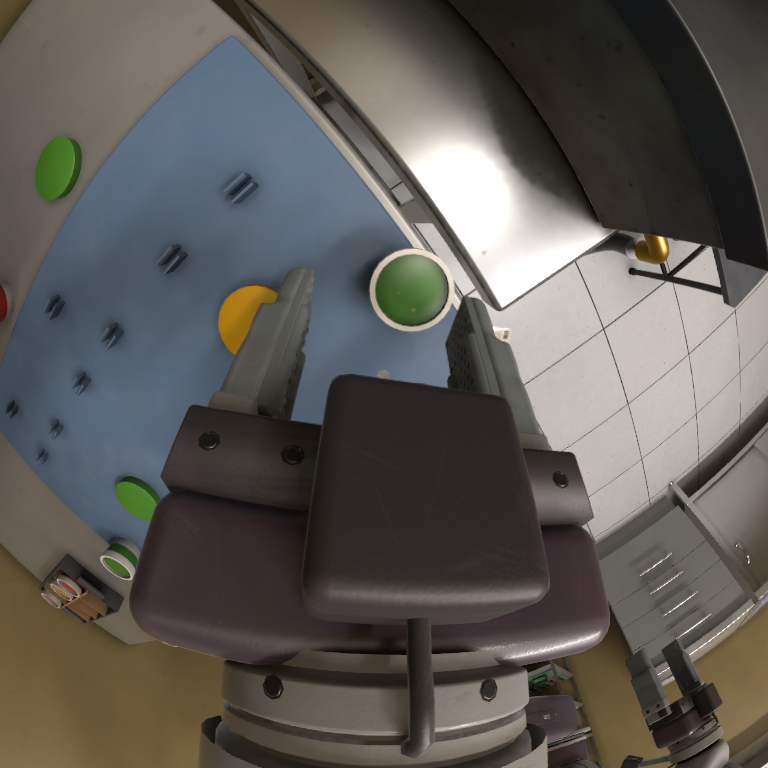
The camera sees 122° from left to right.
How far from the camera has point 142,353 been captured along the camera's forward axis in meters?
0.223

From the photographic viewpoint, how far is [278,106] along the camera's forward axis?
0.161m

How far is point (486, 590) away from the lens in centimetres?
3.6

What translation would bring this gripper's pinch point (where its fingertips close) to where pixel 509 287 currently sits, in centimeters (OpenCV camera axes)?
(8.4, -3.1, 7.0)

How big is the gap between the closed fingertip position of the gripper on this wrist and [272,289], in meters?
0.087

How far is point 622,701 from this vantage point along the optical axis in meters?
1.126

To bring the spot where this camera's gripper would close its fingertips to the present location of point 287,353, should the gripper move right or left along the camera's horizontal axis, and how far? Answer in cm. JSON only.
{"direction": "left", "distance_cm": 2.9}

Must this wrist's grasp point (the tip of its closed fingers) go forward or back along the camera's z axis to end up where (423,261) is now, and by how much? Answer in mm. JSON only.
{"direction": "forward", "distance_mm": 24}

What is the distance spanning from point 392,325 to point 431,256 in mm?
42

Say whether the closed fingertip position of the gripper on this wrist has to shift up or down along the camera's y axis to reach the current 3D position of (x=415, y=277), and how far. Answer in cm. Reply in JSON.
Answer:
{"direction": "up", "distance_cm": 2.2}

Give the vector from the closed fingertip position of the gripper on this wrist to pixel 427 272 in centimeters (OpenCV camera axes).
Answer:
(2.3, -2.5, 2.6)

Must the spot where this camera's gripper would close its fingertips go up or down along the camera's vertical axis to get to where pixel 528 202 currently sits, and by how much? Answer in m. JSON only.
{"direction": "up", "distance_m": 0.084}

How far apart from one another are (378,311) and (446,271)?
41mm

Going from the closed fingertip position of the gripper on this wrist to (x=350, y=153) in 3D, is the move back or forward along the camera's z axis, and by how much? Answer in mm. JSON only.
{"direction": "forward", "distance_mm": 30}

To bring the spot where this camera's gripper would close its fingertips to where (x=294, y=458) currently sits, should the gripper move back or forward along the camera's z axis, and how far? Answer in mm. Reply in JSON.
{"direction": "back", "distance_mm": 87}

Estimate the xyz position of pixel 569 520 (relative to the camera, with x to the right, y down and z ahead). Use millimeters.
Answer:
(42, 31, 69)

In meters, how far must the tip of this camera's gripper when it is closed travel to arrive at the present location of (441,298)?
0.047

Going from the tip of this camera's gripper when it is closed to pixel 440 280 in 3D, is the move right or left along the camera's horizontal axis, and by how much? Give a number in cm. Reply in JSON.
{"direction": "right", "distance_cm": 3.0}

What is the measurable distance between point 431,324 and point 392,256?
4.2 cm

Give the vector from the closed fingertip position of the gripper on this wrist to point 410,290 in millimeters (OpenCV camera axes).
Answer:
(14, -16, 30)
